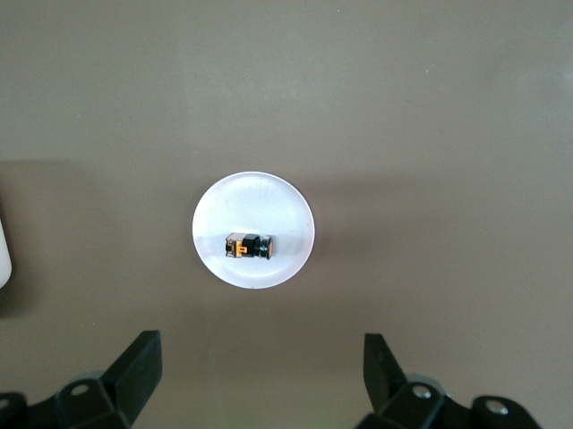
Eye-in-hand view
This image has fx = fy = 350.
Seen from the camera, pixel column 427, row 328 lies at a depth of 583 mm.
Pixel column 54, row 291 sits 570 mm from the camera.
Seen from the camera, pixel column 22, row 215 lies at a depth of 539 mm.
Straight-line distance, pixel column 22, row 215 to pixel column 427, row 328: 681 mm.
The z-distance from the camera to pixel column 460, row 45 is 479 mm.
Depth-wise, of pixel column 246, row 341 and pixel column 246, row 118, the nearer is pixel column 246, row 118.
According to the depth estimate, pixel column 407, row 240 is 546 mm from the camera.
